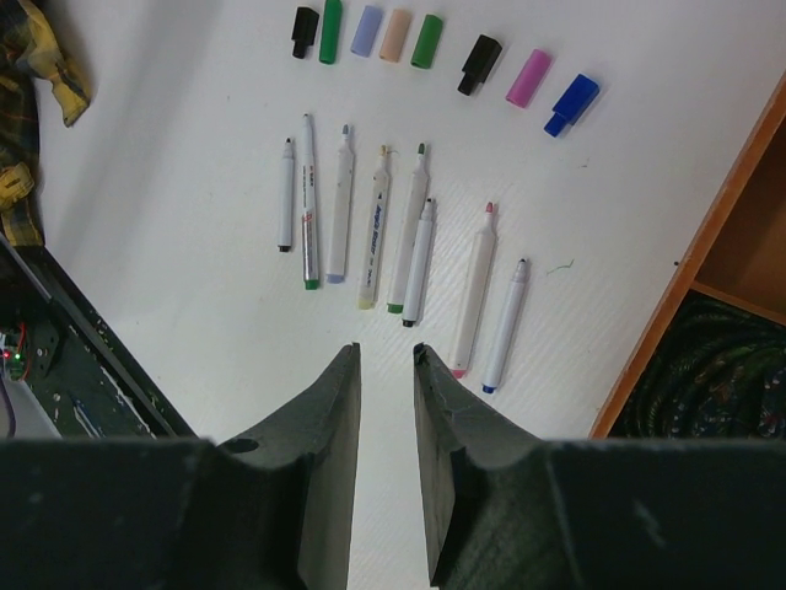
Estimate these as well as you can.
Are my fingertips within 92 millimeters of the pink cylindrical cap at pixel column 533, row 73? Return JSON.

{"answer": false}

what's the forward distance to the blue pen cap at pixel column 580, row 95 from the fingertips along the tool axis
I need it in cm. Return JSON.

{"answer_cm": 16.7}

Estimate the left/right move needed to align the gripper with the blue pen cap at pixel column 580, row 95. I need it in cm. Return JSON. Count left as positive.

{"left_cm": -10.5}

